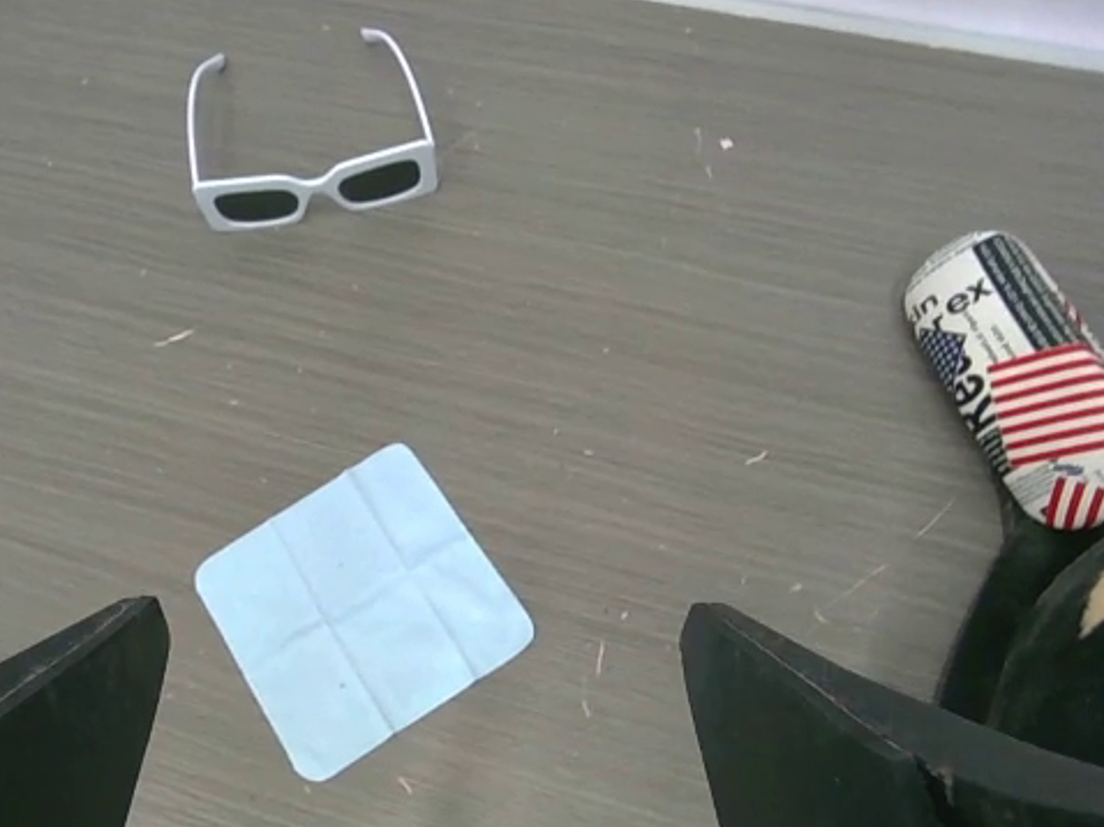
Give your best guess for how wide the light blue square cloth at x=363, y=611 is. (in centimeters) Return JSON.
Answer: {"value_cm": 13.7}
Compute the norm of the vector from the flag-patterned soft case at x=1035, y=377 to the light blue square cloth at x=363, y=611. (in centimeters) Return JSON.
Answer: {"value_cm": 34.4}
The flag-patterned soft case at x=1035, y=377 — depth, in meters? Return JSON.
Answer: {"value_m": 0.425}
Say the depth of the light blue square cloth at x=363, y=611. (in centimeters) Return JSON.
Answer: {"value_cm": 47.3}
